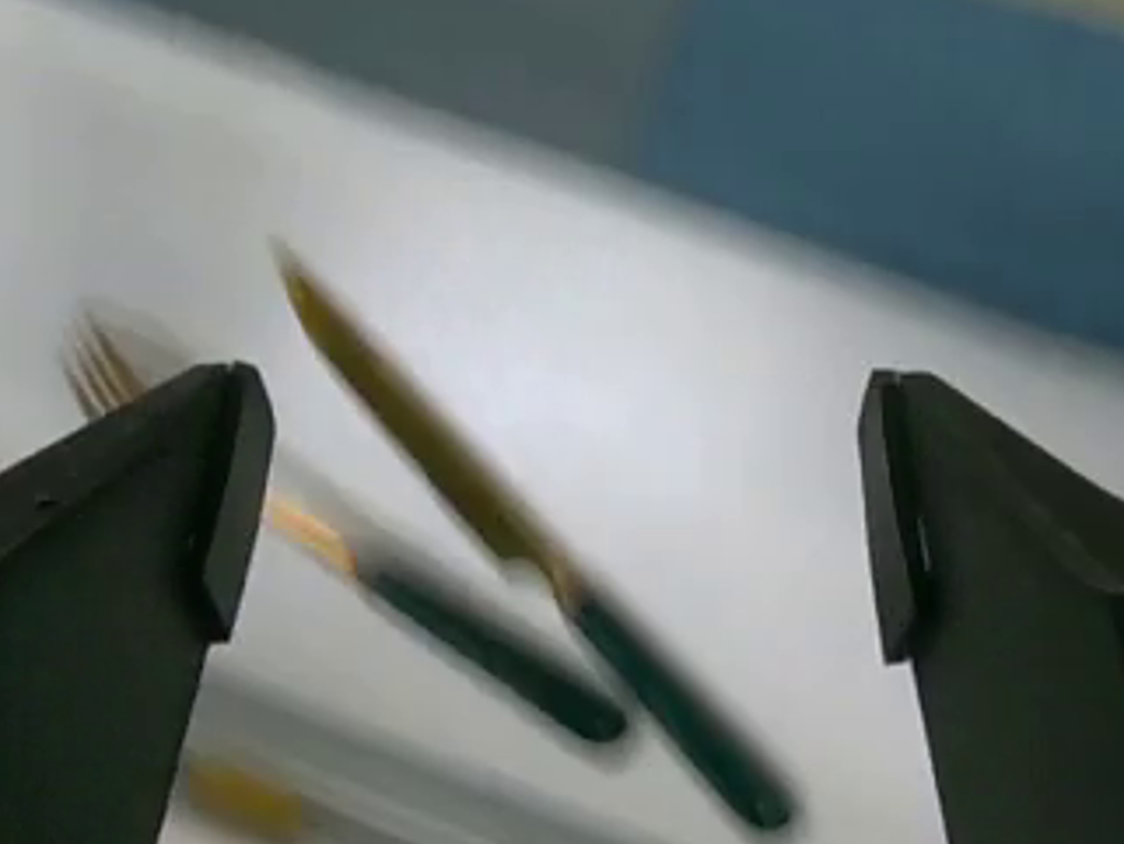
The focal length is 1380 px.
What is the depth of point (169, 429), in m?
0.13
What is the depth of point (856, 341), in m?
0.32
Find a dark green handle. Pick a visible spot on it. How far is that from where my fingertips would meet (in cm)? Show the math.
Where the fingertips would meet: pixel (558, 401), depth: about 14.9 cm
Dark green handle: pixel (709, 740), depth: about 34.4 cm
Forward = object depth - fingertip depth = 34.4 - 14.9 = 19.5 cm
Right of the fingertips: about 3.0 cm
Down from the fingertips: about 11.1 cm
Distance = sqrt(forward^2 + right^2 + down^2) = sqrt(19.5^2 + 3.0^2 + 11.1^2) = 22.6 cm
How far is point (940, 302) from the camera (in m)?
0.31
